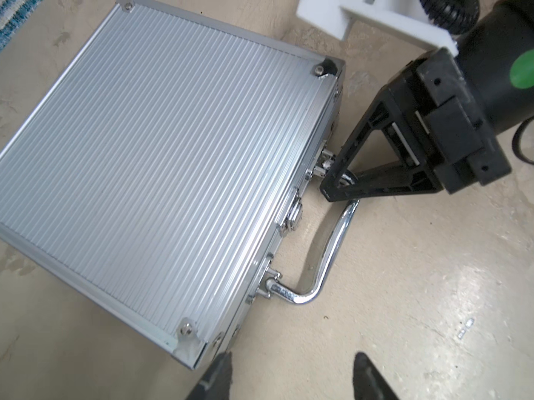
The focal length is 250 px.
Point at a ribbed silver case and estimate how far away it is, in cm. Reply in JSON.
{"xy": [146, 180], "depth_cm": 16.7}
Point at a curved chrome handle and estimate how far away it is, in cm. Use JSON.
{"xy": [274, 288], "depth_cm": 18.8}
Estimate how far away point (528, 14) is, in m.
0.109
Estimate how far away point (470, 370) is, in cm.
17.4
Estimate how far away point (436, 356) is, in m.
0.179
